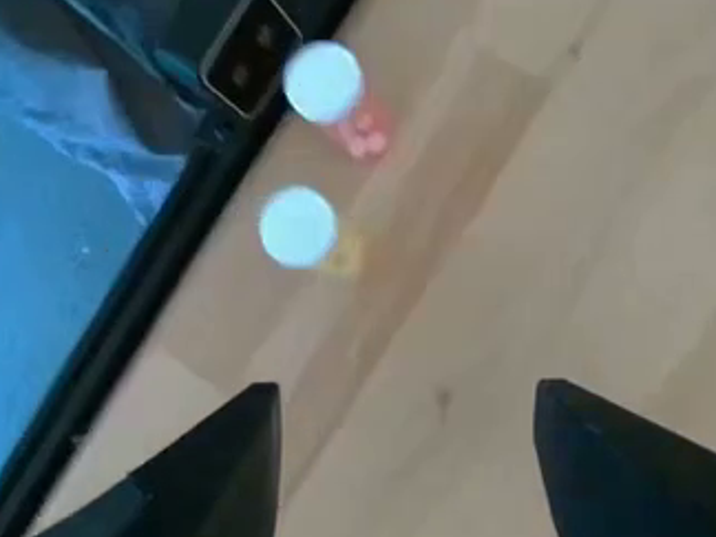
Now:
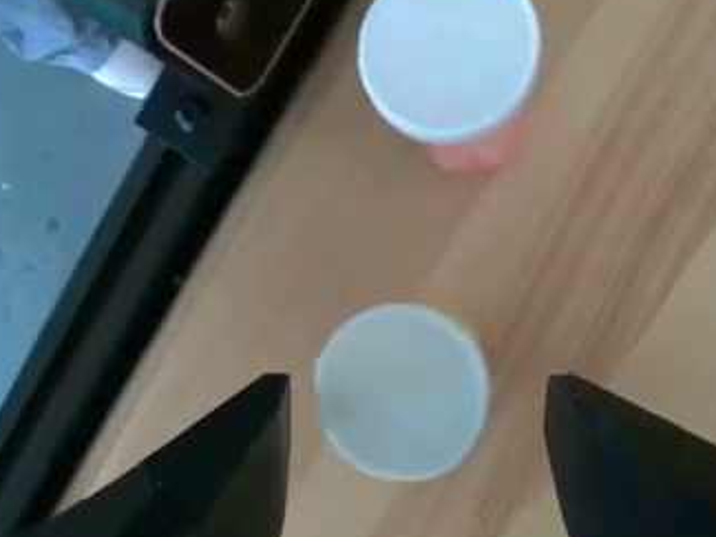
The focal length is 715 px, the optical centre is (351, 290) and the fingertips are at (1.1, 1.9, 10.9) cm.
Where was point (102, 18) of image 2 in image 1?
[179, 76]
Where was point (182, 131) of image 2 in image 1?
[218, 140]
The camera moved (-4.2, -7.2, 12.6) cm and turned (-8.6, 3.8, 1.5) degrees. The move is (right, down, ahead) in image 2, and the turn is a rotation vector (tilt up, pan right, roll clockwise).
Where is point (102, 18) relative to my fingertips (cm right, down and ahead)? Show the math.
Match in image 1: (179, 76)
Lens distortion: too large to triangulate
Estimated depth ≈ 12.5 cm
Right of the camera = (x - centre x) * depth / focal length = (102 - 351) * 12.5 / 715 = -4.4 cm
Down from the camera = (y - centre y) * depth / focal length = (18 - 290) * 12.5 / 715 = -4.8 cm
Offset = (right, down, depth) - fingertips = (-4.4, -4.8, 12.5) - (1.1, 1.9, 10.9) = (-5.5, -6.7, 1.6) cm
Between the fingers? no
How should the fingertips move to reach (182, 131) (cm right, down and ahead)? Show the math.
Match in image 1: (218, 140)
Lens distortion: small
Without the rotation = (218, 140) rotated by (8.6, -3.8, -1.5) degrees = (155, 25)
Disparity in y = 25 - 131 = -106 px
Pixels from centre = 25 - 290 = -265 px
Depth = (focal length * move down - pixels from centre * move ahead) / disparity = (715 * (-7.2) - (-265) * 12.6) / (-106) = (-5148 - (-3339)) / (-106) = -1809 / (-106) = 17.1 cm
Right of the camera = (x - centre x) * depth / focal length = (182 - 351) * 17.1 / 715 = -4.0 cm
Down from the camera = (y - centre y) * depth / focal length = (131 - 290) * 17.1 / 715 = -3.8 cm
Offset = (right, down, depth) - fingertips = (-4.0, -3.8, 17.1) - (1.1, 1.9, 10.9) = (-5.1, -5.7, 6.2) cm
Between the fingers? no
